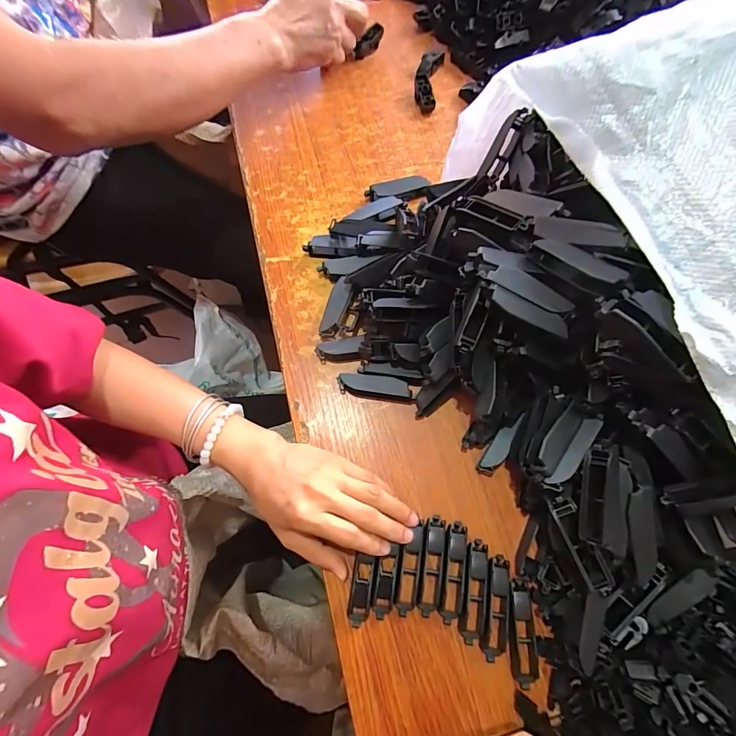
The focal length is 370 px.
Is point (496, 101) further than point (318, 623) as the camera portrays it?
No

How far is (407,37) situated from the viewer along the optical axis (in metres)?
0.520

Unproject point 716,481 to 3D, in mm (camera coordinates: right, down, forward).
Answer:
(254, 83, 266)

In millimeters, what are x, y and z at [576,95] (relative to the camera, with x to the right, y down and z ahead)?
(149, -193, 266)

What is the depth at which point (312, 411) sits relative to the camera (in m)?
0.363

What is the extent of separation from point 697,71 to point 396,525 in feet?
1.248

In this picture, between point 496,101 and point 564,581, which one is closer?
point 564,581

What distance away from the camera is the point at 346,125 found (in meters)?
0.472

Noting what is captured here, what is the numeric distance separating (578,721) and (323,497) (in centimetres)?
25.3

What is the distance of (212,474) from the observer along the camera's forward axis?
399 millimetres

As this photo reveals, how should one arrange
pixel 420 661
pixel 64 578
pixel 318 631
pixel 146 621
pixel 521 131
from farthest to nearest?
1. pixel 318 631
2. pixel 521 131
3. pixel 420 661
4. pixel 146 621
5. pixel 64 578

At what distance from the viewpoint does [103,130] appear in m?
0.356

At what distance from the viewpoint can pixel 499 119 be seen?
13.96 inches

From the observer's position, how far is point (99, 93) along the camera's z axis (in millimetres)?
343

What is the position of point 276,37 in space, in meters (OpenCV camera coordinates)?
(-0.101, -0.367, 0.424)

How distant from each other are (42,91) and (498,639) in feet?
1.924

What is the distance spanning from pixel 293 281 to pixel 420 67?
0.335m

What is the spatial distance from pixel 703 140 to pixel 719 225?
2.31 inches

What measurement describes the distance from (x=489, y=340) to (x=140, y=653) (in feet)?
1.138

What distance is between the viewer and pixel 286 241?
42.1 centimetres

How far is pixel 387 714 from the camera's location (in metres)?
0.283

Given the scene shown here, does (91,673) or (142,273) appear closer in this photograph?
(91,673)

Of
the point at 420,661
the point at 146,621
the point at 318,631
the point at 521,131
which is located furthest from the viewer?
the point at 318,631
